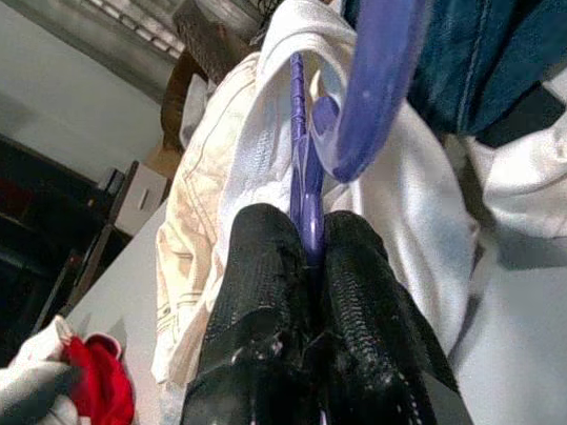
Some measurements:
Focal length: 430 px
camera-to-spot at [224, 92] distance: 15 inches
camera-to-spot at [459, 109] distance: 8 inches
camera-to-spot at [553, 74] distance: 8 inches
